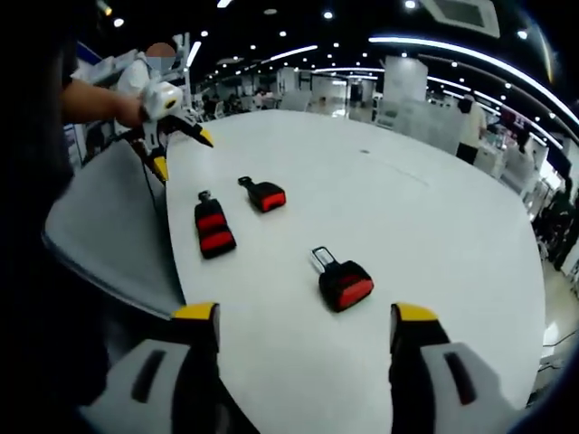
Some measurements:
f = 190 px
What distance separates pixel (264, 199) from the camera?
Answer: 12.4 inches
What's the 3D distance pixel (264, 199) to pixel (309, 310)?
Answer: 7.6 inches
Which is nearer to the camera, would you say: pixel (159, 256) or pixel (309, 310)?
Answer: pixel (309, 310)
